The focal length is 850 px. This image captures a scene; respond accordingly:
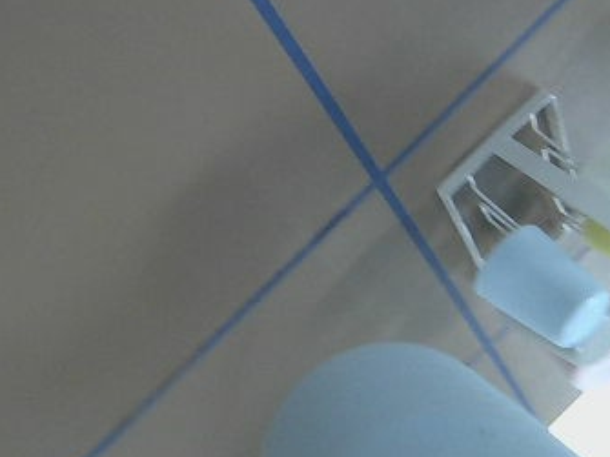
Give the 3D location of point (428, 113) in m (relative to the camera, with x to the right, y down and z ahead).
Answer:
(0.099, -0.093, 0.691)

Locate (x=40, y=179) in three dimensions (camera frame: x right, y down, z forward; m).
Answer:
(-0.156, -0.029, 0.489)

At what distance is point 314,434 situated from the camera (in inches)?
7.76

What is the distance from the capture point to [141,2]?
1.517 ft

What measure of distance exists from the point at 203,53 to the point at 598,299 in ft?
1.24

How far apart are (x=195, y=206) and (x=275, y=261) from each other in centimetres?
11.4

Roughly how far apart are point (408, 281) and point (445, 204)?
89 mm

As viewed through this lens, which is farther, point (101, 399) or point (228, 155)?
point (101, 399)

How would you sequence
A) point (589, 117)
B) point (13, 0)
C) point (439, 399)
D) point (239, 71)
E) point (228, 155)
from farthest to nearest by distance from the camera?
point (589, 117), point (228, 155), point (239, 71), point (13, 0), point (439, 399)

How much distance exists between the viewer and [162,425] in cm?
71.2

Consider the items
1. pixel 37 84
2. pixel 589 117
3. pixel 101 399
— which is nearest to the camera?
pixel 37 84

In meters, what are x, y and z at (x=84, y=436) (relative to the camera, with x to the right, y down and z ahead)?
(-0.170, 0.161, 0.656)

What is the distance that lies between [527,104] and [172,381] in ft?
1.29

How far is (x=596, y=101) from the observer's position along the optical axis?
0.85 metres

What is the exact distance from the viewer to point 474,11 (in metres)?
0.65

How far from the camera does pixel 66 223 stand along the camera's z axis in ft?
1.71

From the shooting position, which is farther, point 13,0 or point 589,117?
point 589,117

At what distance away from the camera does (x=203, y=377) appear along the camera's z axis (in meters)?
0.71

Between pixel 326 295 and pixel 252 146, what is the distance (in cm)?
21.1

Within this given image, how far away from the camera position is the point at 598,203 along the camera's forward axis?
0.70 metres

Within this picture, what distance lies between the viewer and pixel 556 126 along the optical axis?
82.3cm

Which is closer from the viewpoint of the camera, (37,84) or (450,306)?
(37,84)

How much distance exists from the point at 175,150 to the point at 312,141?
0.394 ft
